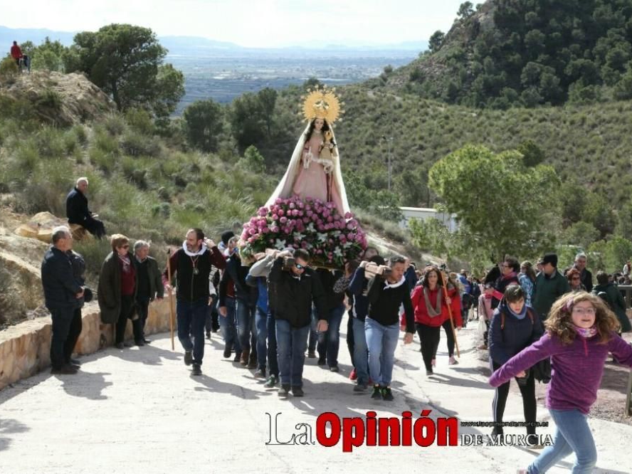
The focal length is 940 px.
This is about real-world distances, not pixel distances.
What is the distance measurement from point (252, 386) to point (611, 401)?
4338mm

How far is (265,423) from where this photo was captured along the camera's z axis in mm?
9107

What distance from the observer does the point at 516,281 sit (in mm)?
12972

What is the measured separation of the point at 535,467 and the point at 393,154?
71.1m

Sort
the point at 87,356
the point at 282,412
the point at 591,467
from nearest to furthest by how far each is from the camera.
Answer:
1. the point at 591,467
2. the point at 282,412
3. the point at 87,356

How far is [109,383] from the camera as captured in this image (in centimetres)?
1056

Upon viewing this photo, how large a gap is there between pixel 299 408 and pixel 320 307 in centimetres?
130

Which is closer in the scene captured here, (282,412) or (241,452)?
(241,452)

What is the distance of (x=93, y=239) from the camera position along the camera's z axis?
16.9m

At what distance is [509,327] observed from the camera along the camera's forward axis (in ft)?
29.1

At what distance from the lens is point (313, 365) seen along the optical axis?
12923 millimetres

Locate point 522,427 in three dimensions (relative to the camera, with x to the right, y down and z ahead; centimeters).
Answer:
(201, 185, 914)

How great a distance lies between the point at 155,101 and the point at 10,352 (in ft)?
112

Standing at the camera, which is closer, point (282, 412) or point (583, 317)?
point (583, 317)

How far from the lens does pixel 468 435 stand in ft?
29.4

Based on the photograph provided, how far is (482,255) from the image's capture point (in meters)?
31.5

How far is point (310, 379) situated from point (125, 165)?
1754 cm

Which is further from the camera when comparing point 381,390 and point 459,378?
point 459,378

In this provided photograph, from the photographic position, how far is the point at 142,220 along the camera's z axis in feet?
71.2

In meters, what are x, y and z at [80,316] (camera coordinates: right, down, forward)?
(-2.81, 0.95, 11.28)

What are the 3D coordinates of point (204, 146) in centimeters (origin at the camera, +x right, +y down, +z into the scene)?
(-678, -552, 5751)

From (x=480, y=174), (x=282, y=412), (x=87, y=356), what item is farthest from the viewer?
(x=480, y=174)

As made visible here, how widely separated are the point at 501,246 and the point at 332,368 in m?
18.4
